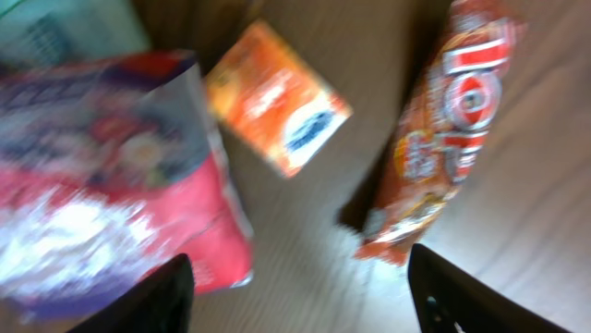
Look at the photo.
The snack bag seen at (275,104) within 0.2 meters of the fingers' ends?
Yes

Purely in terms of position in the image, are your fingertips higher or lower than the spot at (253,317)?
Higher

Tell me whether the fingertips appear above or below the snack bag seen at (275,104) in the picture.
Below

